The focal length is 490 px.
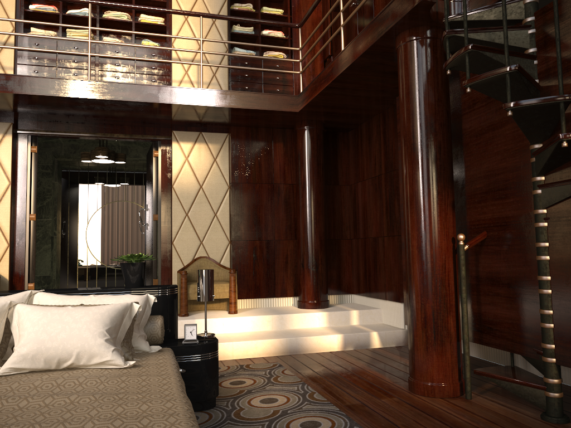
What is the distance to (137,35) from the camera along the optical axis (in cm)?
551

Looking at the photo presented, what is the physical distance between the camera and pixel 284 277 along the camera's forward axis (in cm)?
528

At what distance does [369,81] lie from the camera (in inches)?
156

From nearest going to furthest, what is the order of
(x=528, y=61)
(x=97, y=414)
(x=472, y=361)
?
(x=97, y=414), (x=528, y=61), (x=472, y=361)

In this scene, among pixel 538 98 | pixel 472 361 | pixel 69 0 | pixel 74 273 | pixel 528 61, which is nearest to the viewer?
pixel 538 98

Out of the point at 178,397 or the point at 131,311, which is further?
the point at 131,311

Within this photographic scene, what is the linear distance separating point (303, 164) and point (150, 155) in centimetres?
175

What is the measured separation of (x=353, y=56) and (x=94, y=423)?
2972 mm

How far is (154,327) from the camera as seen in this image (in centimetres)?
264

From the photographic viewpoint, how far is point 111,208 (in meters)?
6.75

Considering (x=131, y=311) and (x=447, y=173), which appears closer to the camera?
(x=131, y=311)

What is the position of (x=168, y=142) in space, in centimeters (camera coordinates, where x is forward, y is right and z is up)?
(528, -125, 76)

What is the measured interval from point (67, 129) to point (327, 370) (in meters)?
3.51

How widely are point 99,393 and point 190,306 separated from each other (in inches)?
131

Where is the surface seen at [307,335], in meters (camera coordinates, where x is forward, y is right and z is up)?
(4.23, 0.19, -1.04)

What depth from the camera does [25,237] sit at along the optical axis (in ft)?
15.9

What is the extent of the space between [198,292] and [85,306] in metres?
0.66

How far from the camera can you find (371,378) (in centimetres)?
331

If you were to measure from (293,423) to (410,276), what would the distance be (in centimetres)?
112

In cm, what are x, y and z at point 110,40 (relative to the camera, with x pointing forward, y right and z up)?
(521, -184, 183)

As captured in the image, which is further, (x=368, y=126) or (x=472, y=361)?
(x=368, y=126)

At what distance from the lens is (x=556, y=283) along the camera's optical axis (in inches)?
95.1

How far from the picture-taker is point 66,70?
16.3 feet
